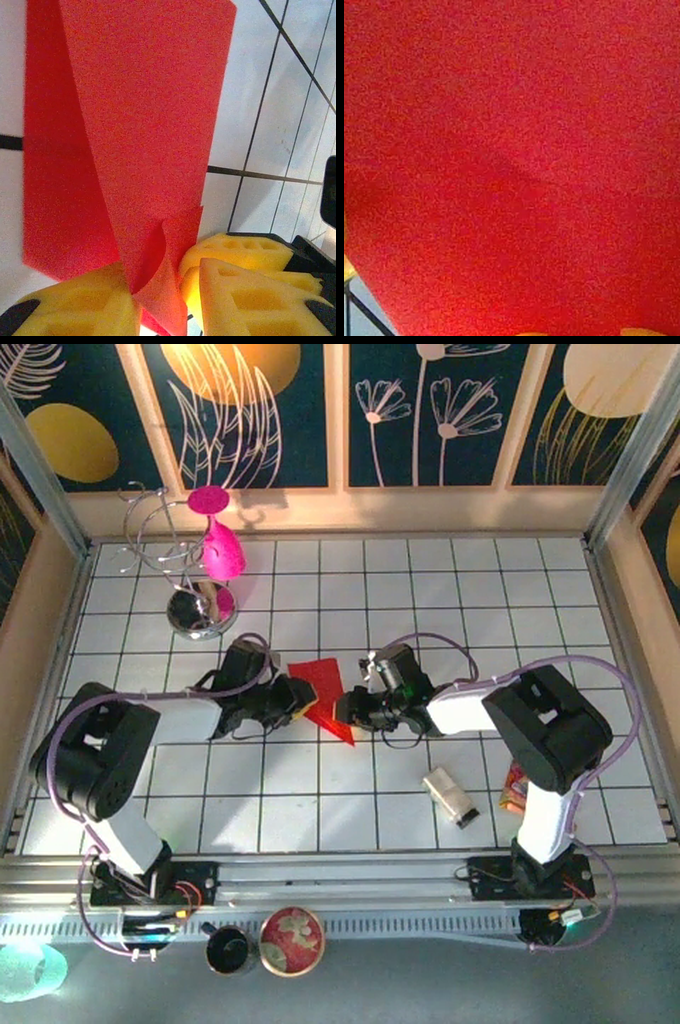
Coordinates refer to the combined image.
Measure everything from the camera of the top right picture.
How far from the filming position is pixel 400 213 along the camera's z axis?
0.411ft

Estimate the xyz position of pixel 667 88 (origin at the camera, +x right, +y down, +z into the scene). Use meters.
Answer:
(0.025, -0.013, 0.083)

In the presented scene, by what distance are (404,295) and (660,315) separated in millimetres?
63

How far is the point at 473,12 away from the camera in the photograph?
117 mm

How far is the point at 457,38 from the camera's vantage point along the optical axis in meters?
0.12

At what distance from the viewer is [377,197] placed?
0.418 feet

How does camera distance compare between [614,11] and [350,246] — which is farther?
[350,246]

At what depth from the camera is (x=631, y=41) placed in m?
0.09

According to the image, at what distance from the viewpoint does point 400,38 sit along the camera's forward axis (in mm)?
132

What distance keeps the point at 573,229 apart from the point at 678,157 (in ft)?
0.09

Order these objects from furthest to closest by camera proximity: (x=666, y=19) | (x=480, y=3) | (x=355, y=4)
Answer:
(x=355, y=4), (x=480, y=3), (x=666, y=19)

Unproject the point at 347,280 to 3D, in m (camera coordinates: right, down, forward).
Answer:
(-0.041, 0.028, 0.136)

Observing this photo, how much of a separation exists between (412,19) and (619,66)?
6.1 centimetres

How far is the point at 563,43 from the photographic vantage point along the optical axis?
0.328 ft

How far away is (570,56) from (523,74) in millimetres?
13

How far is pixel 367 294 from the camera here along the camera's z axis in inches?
7.72

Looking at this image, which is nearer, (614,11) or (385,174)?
(614,11)
